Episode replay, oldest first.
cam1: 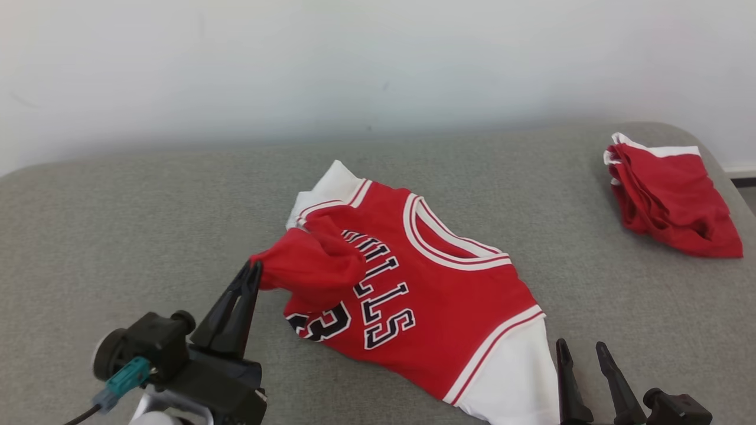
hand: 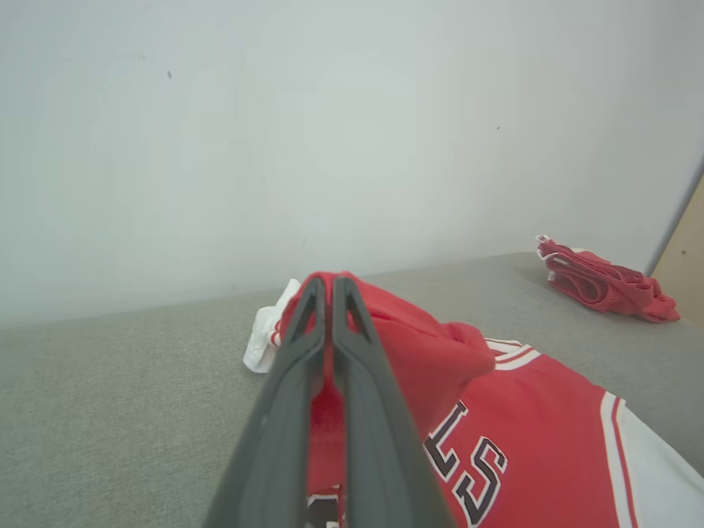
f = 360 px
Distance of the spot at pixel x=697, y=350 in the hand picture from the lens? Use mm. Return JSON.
{"result_mm": 448}

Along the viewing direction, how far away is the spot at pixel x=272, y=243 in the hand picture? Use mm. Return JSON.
{"result_mm": 590}

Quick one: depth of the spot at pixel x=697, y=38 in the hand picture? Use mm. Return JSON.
{"result_mm": 855}

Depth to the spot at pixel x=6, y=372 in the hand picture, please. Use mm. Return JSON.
{"result_mm": 269}

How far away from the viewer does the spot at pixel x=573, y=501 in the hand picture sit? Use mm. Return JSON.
{"result_mm": 229}

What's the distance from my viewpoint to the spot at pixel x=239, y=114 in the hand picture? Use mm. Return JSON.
{"result_mm": 489}

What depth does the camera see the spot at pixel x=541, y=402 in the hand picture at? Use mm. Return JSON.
{"result_mm": 303}

